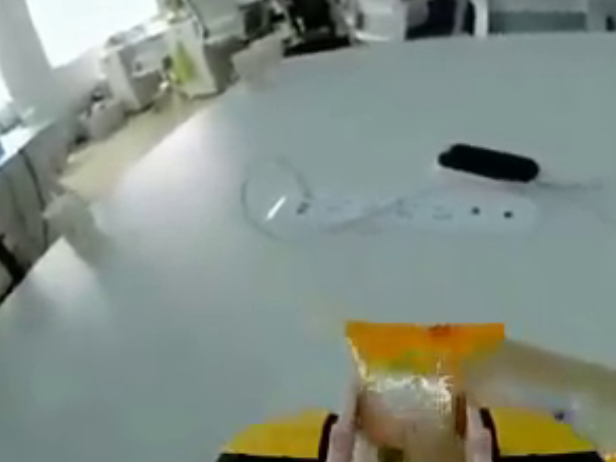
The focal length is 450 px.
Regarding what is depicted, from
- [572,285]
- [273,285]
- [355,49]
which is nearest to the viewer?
[572,285]

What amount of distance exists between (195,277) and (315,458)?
0.43 m

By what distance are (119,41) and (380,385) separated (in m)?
4.90

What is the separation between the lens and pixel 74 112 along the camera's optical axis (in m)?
4.21

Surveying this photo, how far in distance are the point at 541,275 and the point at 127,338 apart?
414mm

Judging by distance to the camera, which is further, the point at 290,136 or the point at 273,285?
the point at 290,136

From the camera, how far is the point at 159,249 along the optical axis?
1.867ft

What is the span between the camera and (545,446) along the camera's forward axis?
3.11 inches

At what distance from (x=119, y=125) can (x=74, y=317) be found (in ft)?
13.89

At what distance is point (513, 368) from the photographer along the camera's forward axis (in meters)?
0.26

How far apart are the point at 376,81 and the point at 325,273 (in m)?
0.48

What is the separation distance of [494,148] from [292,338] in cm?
31.7

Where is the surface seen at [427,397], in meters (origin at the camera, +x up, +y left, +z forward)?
(-0.050, -0.033, 0.123)

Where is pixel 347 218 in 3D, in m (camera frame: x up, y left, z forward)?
(0.013, -0.042, 0.479)

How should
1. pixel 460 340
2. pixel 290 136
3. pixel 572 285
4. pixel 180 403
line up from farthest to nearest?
pixel 290 136 → pixel 180 403 → pixel 572 285 → pixel 460 340

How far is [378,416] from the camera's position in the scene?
123 mm

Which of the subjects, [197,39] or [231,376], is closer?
[231,376]

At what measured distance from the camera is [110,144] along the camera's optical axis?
3.86m

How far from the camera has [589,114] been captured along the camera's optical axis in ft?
1.56

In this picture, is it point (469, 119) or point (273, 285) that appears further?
point (469, 119)

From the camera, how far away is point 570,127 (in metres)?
0.47

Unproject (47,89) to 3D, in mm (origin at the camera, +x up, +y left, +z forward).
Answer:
(1362, 2791, 3948)

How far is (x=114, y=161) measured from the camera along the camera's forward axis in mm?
3450
